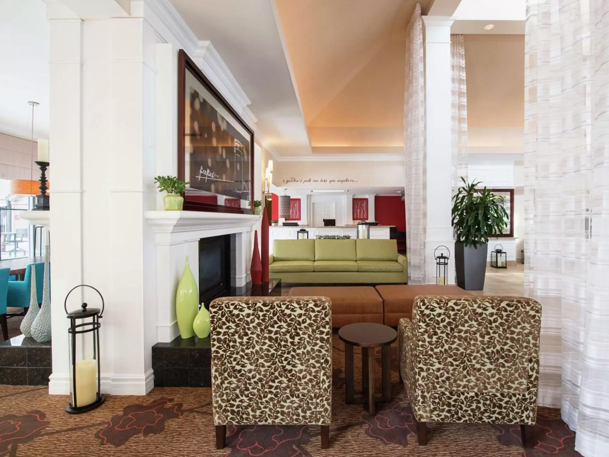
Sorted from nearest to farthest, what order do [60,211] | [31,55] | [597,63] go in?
[597,63] → [60,211] → [31,55]

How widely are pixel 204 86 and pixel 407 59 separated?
364 centimetres

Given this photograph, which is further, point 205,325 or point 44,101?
point 44,101

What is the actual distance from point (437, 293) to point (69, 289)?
3211 mm

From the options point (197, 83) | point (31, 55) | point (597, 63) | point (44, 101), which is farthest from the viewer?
point (44, 101)

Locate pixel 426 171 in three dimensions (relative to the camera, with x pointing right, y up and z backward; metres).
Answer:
(1.73, 0.80, -4.53)

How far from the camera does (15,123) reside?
218 inches

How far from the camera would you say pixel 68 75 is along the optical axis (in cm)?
229

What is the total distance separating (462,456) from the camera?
159cm

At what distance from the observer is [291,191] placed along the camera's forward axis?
31.0 feet

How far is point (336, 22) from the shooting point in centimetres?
422

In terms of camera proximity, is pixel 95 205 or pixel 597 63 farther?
pixel 95 205

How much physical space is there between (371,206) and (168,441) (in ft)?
32.2

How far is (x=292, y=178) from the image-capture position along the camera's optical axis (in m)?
8.44

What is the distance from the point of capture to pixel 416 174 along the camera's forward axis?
15.8 feet

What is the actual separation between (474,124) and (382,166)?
8.35ft

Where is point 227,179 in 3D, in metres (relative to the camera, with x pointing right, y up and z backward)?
(-0.82, 0.53, -3.56)

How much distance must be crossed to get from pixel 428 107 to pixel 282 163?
4583 millimetres

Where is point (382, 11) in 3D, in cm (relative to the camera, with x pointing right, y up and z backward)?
(112, 312, -465)

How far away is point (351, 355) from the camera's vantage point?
81.7 inches

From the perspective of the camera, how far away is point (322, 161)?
27.4 ft

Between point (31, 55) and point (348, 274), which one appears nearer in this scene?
point (31, 55)

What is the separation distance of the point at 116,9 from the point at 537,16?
2692mm
